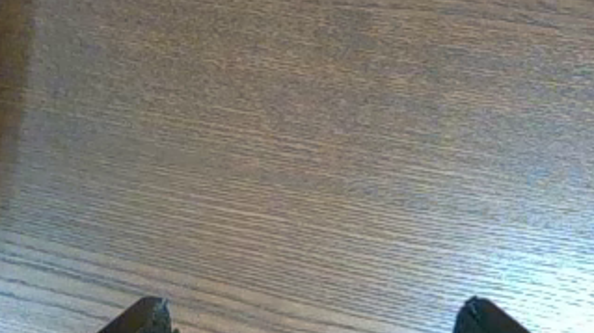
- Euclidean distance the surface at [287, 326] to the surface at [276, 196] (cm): 6.6
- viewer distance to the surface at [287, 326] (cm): 29.6
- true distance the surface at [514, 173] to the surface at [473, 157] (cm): 1.9
